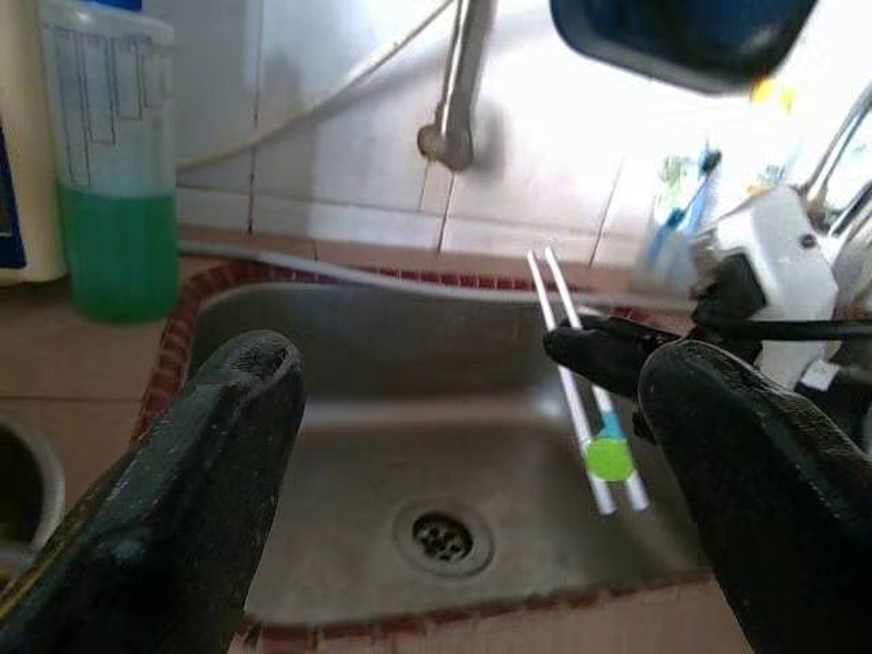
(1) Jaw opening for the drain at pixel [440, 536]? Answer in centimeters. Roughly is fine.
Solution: 8cm
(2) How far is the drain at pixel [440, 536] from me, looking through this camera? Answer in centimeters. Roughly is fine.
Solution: 45cm
